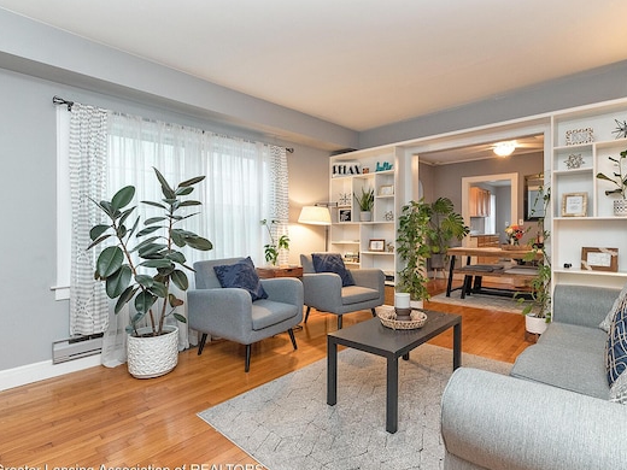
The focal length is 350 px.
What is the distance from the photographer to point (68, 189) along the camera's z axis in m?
2.94

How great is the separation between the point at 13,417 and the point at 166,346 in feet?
2.90

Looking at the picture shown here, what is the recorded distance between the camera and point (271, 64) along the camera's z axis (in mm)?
3097

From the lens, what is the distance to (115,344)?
3.05m

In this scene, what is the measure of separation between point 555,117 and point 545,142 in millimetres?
389

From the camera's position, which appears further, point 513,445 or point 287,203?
point 287,203

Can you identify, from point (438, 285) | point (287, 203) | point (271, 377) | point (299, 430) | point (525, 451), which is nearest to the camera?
point (525, 451)

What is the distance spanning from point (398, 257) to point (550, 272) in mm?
1763

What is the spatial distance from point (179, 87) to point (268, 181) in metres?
1.40

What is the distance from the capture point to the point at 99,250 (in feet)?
9.90

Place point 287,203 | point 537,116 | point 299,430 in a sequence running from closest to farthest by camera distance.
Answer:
1. point 299,430
2. point 537,116
3. point 287,203

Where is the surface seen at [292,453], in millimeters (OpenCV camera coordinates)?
(-97, 1067, 1711)

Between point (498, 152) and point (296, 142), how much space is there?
9.58 ft

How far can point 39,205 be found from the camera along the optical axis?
2.82 m

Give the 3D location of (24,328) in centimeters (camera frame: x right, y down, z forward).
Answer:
(-212, 69, 276)

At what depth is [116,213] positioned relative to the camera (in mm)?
2656

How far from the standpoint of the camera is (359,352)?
3.00m

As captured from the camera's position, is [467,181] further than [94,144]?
Yes

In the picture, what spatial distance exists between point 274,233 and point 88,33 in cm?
247

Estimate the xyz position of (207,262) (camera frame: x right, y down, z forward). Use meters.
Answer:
(-0.95, 0.25, 3.27)

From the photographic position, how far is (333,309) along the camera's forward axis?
347 centimetres

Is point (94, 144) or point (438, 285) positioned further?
point (438, 285)

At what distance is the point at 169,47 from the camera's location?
9.42 feet
